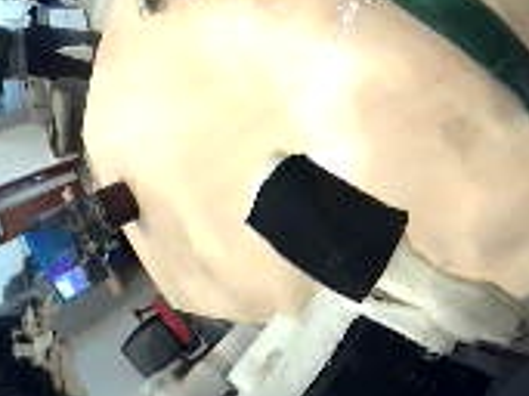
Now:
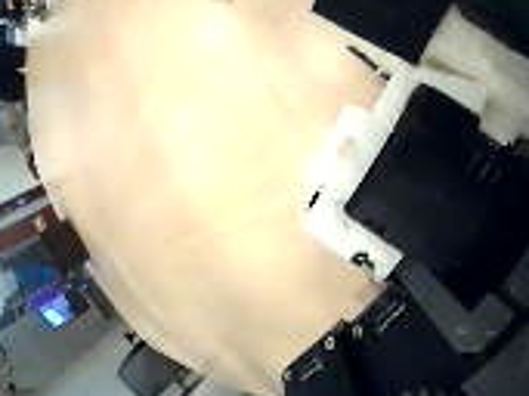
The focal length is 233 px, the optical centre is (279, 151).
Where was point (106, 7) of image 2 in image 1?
[252, 19]
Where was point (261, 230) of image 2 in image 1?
[344, 143]
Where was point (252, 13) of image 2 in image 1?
[354, 47]
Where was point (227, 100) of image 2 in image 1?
[338, 80]
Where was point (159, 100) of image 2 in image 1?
[293, 77]
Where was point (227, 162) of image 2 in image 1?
[332, 109]
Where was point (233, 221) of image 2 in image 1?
[328, 140]
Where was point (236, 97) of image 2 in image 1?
[343, 79]
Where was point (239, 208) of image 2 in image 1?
[334, 132]
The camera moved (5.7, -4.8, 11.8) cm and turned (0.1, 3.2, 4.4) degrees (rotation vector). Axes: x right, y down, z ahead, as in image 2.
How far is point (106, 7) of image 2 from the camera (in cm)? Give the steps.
Same point in image 1: (252, 19)
Lens distortion: too large to triangulate
Estimated depth ≈ 11.2 cm
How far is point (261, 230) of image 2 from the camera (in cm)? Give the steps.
Same point in image 1: (344, 143)
Lens distortion: small
Without the rotation = (344, 143) rotated by (-0.1, -3.2, -4.4) degrees = (329, 139)
Parallax in y = 139 - 230 = -91 px
Pixels from centre = 139 - 151 = -12 px
Depth = (focal length × move down - pixels from centre × move ahead) / parallax = (233 × (-4.8) - (-12) × 11.8) / (-91) = (-1118.4 - (-141.6)) / (-91) = -976.8 / (-91) = 10.7 cm
